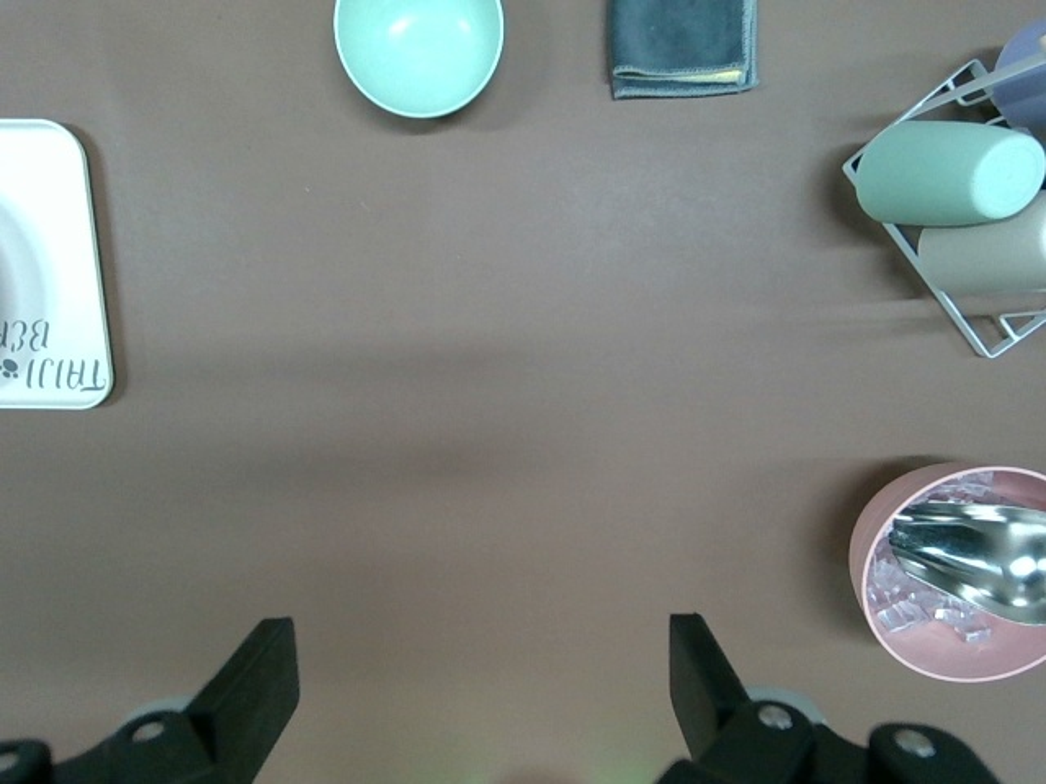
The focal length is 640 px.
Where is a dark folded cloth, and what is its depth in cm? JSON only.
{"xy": [683, 43], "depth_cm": 52.9}
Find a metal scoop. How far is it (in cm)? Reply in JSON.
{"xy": [981, 556], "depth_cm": 54.6}
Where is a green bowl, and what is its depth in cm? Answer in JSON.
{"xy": [419, 48], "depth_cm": 54.3}
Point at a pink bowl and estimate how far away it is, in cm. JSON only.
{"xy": [916, 636], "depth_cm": 57.6}
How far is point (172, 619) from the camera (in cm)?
66.4
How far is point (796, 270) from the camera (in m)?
0.573
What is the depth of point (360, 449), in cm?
62.1
